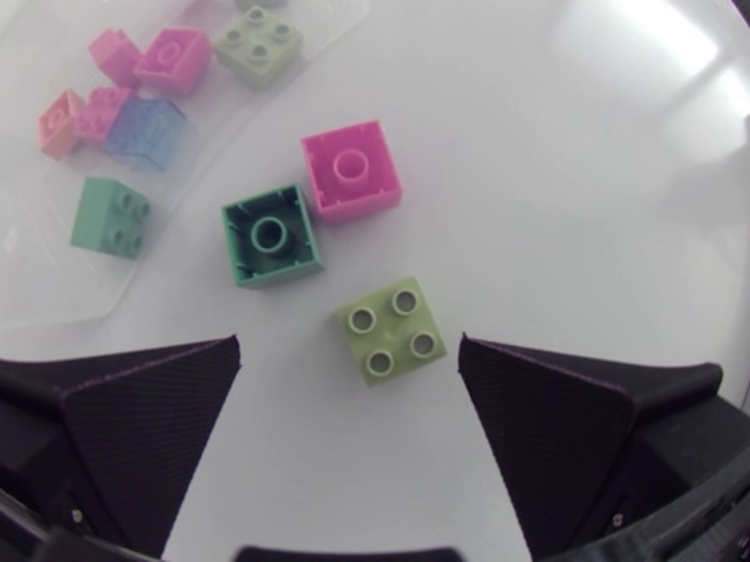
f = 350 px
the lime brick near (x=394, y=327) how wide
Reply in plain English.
Just about 3.1 centimeters.

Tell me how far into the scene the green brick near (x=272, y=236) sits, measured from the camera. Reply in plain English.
It's roughly 13.4 centimeters from the lens.

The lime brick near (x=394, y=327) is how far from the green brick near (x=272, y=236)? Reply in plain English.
About 5.7 centimeters.

